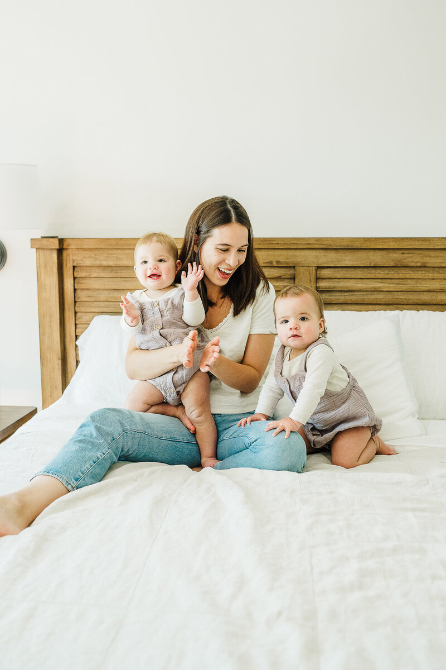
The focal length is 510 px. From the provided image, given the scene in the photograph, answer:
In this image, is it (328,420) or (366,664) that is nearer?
(366,664)

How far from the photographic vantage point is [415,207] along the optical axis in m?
2.16

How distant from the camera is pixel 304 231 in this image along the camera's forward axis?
2.22 metres

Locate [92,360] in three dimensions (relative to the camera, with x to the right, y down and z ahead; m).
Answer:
(-0.50, 0.10, 1.96)

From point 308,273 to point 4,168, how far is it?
50.7 inches

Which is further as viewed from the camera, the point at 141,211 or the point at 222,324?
the point at 141,211

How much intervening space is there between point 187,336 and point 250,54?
1.38m

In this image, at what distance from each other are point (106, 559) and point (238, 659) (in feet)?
0.94

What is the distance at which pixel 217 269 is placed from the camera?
1514 millimetres

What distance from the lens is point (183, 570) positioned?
2.62 feet

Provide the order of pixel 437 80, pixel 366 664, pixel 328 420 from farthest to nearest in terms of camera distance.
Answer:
pixel 437 80
pixel 328 420
pixel 366 664

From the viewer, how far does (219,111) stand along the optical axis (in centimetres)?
217

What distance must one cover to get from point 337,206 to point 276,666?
6.18 ft

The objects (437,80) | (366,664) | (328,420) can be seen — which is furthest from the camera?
(437,80)

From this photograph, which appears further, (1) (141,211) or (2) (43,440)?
(1) (141,211)

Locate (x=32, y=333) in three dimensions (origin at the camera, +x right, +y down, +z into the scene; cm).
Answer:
(-89, -1, 238)

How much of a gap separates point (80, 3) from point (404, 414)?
2115mm

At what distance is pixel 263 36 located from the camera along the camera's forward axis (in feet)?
6.94

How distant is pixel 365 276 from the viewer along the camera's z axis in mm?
2127

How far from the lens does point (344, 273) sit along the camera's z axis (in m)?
2.13

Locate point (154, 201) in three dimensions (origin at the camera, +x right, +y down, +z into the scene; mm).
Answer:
(-302, -590, 2252)

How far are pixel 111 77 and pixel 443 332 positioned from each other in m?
1.73

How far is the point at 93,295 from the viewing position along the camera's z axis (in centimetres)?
223
